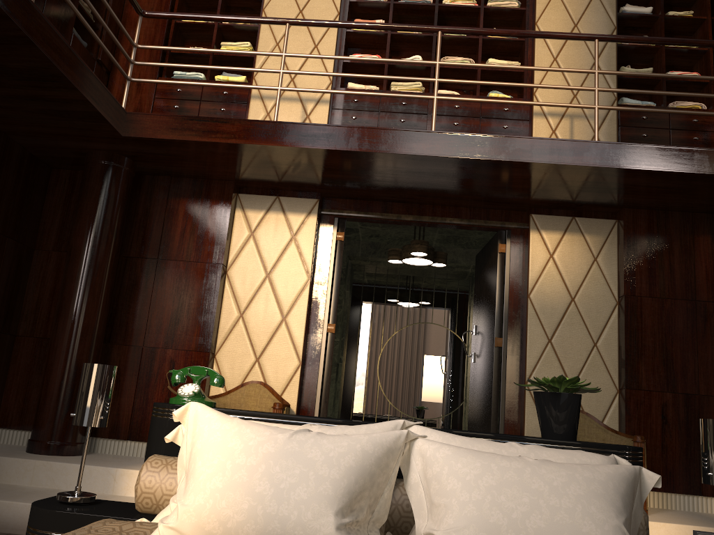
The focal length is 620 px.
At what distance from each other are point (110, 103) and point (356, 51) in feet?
7.31

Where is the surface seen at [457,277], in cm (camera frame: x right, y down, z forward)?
(101, 10, 621)

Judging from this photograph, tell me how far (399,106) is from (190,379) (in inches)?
97.4

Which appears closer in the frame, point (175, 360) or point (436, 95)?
point (436, 95)

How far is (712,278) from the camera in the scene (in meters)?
4.08

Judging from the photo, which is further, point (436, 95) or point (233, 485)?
point (436, 95)

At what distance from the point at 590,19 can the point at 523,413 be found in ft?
9.74

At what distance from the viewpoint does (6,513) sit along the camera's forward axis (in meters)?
2.87

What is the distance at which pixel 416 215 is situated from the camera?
14.7ft

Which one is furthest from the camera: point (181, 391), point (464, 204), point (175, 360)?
point (464, 204)

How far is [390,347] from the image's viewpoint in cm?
607

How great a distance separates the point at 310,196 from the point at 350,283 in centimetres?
175

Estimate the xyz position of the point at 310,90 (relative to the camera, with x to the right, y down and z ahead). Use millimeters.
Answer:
(-289, -1102, 3855)

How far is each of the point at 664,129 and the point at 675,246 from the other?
0.94 m

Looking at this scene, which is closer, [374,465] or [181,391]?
[374,465]

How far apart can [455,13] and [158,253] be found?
300 cm

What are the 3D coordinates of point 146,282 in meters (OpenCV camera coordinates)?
(-1.44, 0.10, 4.25)

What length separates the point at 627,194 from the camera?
398cm

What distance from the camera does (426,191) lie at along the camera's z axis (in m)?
4.25

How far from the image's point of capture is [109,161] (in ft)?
13.3

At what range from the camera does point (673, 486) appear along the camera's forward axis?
380 cm

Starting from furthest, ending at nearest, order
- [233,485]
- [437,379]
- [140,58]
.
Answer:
[437,379] > [140,58] > [233,485]

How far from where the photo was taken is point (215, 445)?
1.25 metres
